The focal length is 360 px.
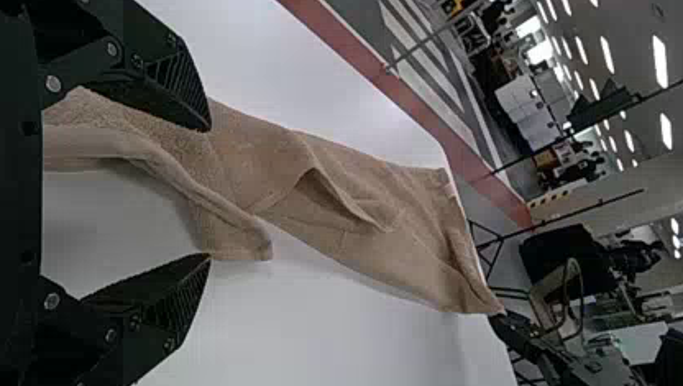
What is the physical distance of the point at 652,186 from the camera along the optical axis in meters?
5.04

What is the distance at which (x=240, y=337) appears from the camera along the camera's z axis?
29.0cm

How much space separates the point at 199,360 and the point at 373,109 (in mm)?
533

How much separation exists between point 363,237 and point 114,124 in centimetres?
29.7

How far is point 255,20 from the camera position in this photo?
19.34 inches

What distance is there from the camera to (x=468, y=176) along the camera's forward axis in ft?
14.08

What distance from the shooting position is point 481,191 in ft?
14.76

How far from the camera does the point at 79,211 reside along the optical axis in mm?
242

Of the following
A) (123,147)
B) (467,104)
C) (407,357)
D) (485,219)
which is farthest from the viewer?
(467,104)

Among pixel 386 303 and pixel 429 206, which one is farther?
pixel 429 206

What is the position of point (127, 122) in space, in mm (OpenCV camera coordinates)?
(-166, -55, 273)

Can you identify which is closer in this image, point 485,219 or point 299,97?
point 299,97

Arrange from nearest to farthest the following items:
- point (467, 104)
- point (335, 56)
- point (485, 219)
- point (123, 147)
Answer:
point (123, 147) < point (335, 56) < point (485, 219) < point (467, 104)

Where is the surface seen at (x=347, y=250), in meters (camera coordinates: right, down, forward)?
(0.007, 0.069, 0.430)

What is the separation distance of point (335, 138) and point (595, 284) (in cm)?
495.7

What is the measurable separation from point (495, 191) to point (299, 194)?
524.4 centimetres

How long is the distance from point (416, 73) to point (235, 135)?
4.55 metres

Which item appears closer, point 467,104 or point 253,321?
point 253,321

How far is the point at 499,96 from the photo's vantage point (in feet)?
25.81

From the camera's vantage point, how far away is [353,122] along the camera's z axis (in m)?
0.60

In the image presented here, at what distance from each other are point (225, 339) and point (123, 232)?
11.2 cm

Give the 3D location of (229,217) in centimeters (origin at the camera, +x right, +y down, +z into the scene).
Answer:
(-10.0, 2.2, 31.7)

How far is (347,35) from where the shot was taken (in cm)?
317.0
